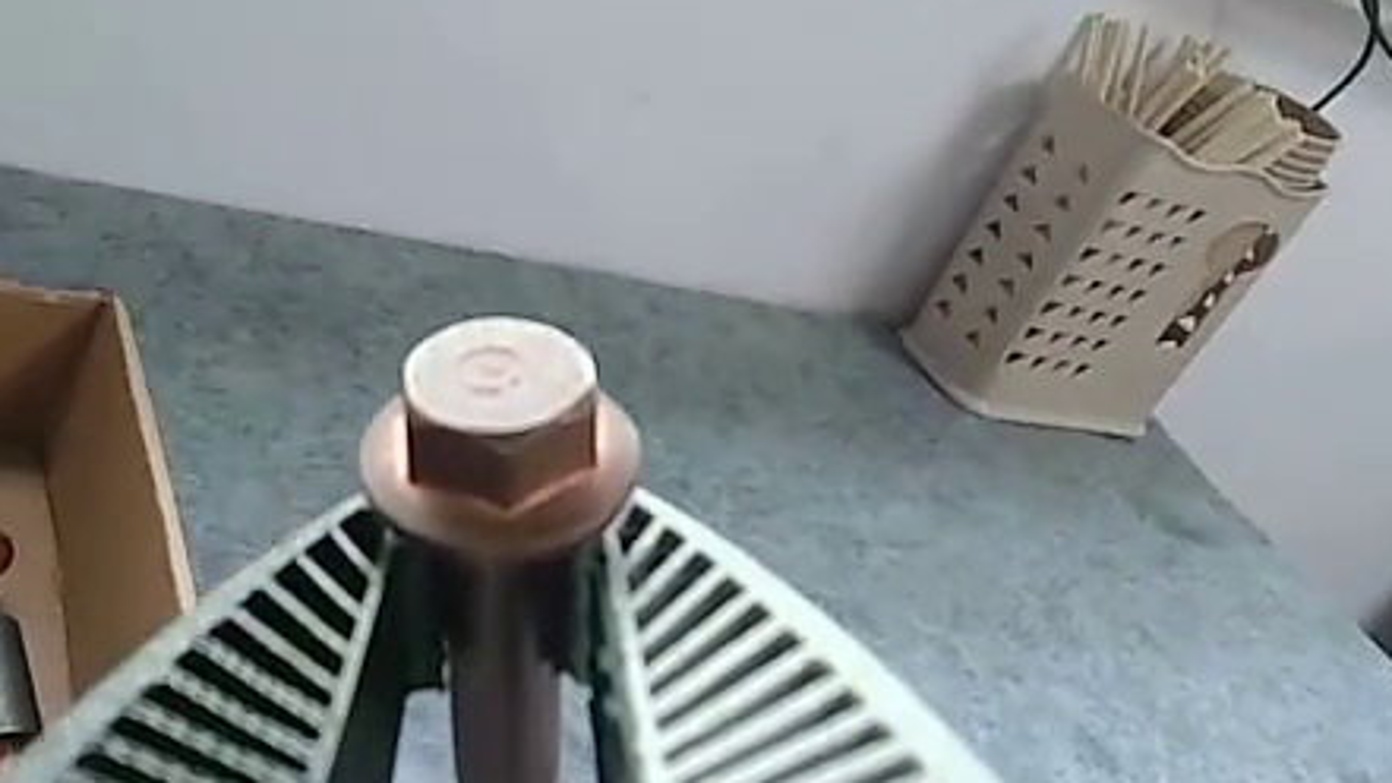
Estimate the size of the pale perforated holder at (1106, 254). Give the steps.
Actual size: about 15.0 cm
Opposite edges: (1022, 421), (1177, 153)
Size in the image = sqrt((1177 - 1022)^2 + (421 - 153)^2) = 310 px
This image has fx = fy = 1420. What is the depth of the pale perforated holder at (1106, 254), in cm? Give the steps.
Depth = focal length * actual size / size in the image = 1420 * 15.0 / 310 = 68.7 cm
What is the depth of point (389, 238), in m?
0.581
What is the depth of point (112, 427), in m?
0.358
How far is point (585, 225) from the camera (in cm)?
62.2
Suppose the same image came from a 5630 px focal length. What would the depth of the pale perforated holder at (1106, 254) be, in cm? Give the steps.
Depth = focal length * actual size / size in the image = 5630 * 15.0 / 310 = 272.4 cm
